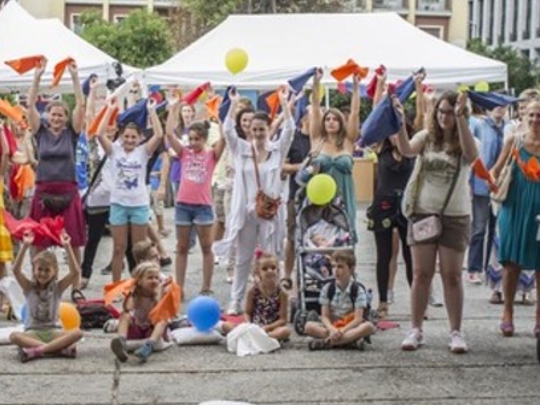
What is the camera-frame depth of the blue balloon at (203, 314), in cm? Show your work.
Edge pixels: (203, 295), (203, 332)
True size across the view ≈ 27.5 cm
Size in pixels = 332 − 295 = 37 px
Focal length ≈ 1300 px
Depth = focal length × true size / size in pixels = 1300 × 27.5 / 37 = 966.2 cm
